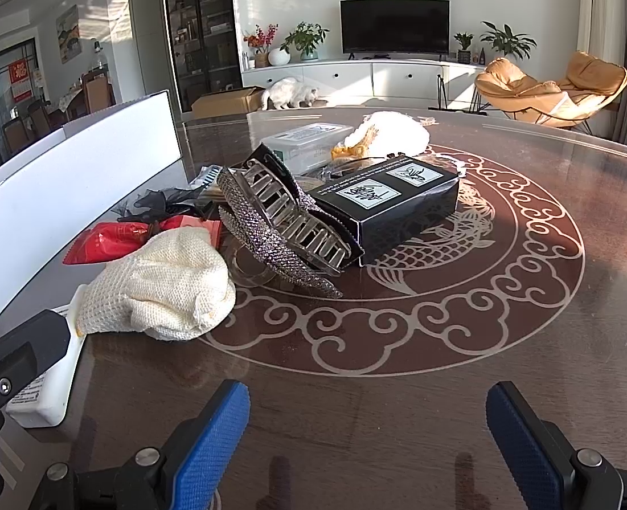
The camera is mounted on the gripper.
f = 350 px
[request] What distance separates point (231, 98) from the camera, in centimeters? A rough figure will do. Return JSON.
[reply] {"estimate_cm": 265}
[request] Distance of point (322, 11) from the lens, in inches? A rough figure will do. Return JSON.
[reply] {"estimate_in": 98}
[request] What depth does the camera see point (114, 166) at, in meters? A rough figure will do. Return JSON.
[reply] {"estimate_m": 0.37}
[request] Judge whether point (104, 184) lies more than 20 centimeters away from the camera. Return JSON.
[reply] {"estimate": true}
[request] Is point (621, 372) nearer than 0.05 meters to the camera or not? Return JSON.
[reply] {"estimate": false}
